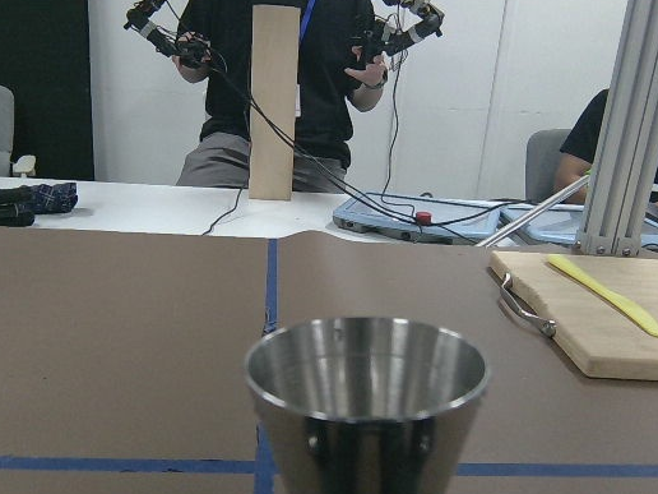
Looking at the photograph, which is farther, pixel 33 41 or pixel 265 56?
pixel 33 41

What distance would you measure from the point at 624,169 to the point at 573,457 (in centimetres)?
43.0

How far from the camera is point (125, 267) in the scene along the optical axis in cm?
57.5

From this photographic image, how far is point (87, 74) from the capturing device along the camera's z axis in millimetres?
2231

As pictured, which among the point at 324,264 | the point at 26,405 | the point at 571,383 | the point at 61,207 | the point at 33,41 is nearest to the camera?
the point at 26,405

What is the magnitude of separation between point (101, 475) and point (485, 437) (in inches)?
8.56

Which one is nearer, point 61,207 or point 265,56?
point 61,207

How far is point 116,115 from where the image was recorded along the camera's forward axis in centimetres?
241.3

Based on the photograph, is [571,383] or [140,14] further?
[140,14]

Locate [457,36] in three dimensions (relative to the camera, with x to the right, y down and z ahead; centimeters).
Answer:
(52.9, -87.0, 246.8)

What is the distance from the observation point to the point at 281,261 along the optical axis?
62.5cm

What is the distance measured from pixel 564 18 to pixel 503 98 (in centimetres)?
39.6

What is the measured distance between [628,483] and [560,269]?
296 mm

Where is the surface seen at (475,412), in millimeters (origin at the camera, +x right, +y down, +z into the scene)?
(50, 57, 203)

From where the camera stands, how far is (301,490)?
198 millimetres

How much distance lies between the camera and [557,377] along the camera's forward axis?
431mm

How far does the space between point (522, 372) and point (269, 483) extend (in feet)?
0.714

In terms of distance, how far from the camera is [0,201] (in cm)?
96.3

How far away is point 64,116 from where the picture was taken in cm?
226.0

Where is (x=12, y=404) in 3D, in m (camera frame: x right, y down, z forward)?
(-0.191, 0.095, 0.353)

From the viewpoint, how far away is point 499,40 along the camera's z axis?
97.92 inches

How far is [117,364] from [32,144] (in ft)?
7.116

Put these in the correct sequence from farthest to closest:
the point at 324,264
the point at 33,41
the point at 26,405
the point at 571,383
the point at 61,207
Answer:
the point at 33,41 → the point at 61,207 → the point at 324,264 → the point at 571,383 → the point at 26,405
